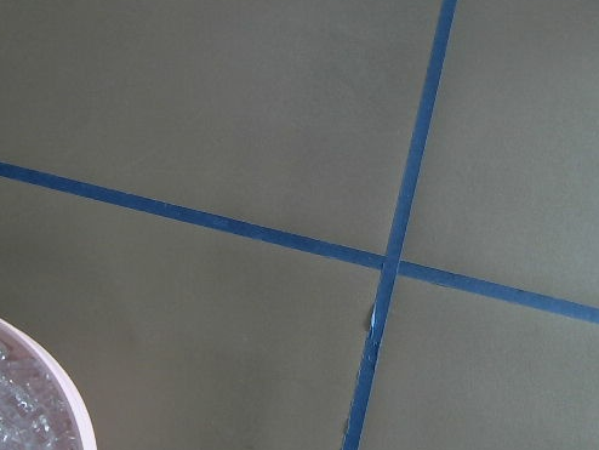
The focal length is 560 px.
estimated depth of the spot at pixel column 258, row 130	15.9 in.
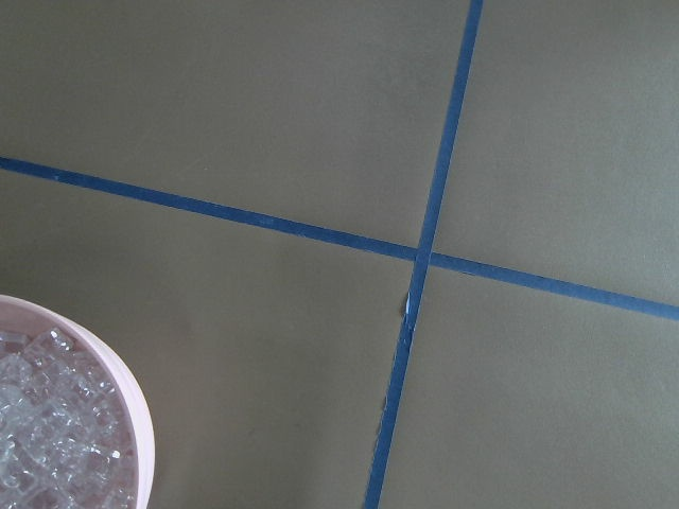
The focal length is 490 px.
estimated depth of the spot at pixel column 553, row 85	15.3 in.
